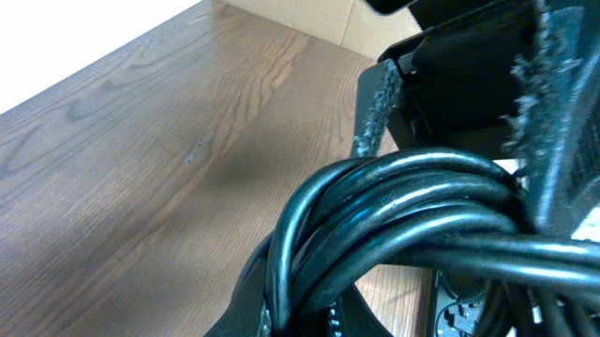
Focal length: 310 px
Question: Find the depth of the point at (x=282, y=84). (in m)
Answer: I'd estimate 0.687 metres.

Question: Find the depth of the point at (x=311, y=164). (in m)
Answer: I'd estimate 0.557 metres.

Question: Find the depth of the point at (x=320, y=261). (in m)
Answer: I'd estimate 0.069 metres.

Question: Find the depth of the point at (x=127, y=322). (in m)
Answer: I'd estimate 0.351 metres.

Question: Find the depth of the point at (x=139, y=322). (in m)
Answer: I'd estimate 0.354 metres.

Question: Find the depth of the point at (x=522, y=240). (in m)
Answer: I'd estimate 0.065 metres.

